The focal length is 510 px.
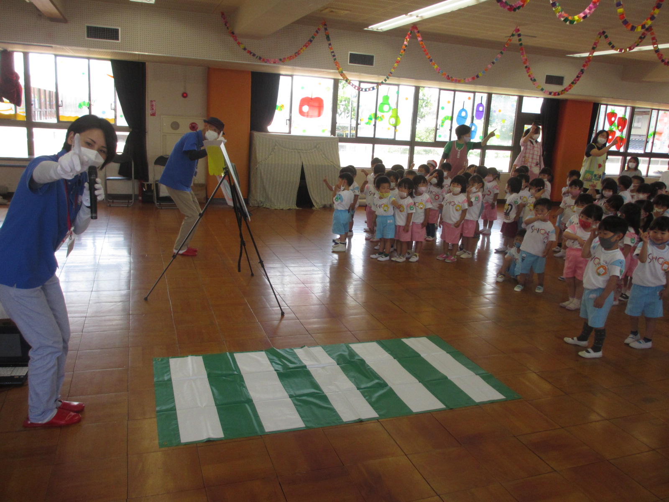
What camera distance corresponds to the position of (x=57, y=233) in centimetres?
248

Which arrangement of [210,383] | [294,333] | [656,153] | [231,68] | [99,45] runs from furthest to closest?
[656,153], [231,68], [99,45], [294,333], [210,383]

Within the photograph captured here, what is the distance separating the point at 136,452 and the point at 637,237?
478cm

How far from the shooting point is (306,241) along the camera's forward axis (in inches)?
283

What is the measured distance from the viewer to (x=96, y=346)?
3586mm

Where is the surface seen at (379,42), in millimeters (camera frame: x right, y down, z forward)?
(829, -3800, 9320)

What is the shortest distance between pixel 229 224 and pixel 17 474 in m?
5.97

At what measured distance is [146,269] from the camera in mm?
5395

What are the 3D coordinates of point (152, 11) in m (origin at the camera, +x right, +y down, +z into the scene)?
(-2.80, -3.70, 7.87)

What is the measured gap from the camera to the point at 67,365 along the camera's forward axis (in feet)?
10.8

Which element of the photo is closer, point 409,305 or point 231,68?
point 409,305

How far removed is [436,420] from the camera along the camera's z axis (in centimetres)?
295

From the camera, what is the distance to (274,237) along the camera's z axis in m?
7.29

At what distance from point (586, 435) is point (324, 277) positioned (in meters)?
3.15

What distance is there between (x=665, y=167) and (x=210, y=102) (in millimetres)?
12140

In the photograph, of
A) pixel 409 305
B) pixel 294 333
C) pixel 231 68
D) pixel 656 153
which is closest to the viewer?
pixel 294 333

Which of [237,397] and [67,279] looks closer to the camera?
[237,397]

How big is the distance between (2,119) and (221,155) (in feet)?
22.3

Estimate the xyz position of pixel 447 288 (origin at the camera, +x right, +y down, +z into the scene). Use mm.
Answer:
(1205, 396, 5457)

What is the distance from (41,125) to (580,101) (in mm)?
11559

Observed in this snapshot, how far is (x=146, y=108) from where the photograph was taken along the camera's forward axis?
9.36 meters

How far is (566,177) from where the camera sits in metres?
12.5

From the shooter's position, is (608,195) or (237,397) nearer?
(237,397)
